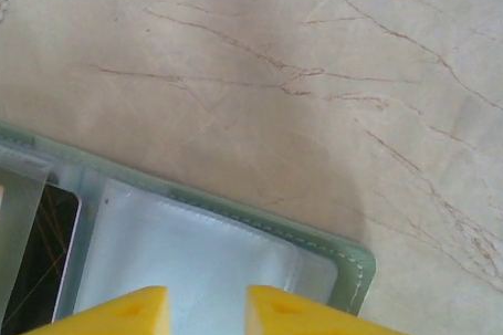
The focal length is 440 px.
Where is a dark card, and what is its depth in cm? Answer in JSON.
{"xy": [40, 255], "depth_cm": 12.3}
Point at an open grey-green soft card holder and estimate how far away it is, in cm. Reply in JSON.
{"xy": [354, 268], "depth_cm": 11.6}
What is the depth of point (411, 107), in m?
0.108
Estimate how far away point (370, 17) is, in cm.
10.6
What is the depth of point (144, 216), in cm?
11.7
